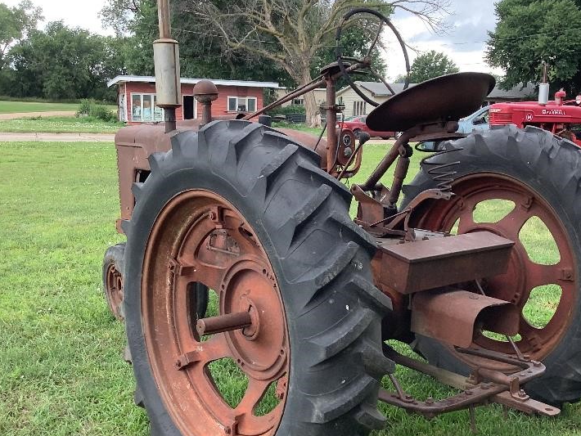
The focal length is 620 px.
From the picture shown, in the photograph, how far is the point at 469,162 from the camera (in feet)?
10.4

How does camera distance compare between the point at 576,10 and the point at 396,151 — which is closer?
the point at 396,151

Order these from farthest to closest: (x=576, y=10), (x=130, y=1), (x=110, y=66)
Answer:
1. (x=110, y=66)
2. (x=130, y=1)
3. (x=576, y=10)

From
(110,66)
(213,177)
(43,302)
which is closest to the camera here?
(213,177)

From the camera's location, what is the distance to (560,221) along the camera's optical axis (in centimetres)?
281

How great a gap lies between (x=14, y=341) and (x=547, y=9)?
141ft

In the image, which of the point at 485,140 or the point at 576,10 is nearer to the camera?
the point at 485,140

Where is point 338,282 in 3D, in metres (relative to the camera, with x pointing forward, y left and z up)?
(1.90, -0.15, -0.20)

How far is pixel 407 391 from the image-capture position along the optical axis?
333 cm

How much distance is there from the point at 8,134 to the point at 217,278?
2410 cm

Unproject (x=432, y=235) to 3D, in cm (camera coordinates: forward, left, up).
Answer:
(289, -67, -9)

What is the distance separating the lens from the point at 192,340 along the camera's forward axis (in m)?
2.87

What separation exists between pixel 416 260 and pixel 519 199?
1.00 m

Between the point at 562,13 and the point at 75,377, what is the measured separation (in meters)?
42.5

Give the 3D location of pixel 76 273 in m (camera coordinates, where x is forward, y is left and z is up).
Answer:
(5.50, 1.88, -0.49)

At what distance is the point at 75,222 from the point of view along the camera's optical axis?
7932mm

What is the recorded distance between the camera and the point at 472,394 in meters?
2.51

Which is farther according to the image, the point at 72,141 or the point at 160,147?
the point at 72,141

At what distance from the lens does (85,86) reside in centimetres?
7432

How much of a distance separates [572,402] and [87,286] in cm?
376

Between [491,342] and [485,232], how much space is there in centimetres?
62

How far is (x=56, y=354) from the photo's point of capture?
3.77 metres

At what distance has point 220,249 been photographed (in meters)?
2.72
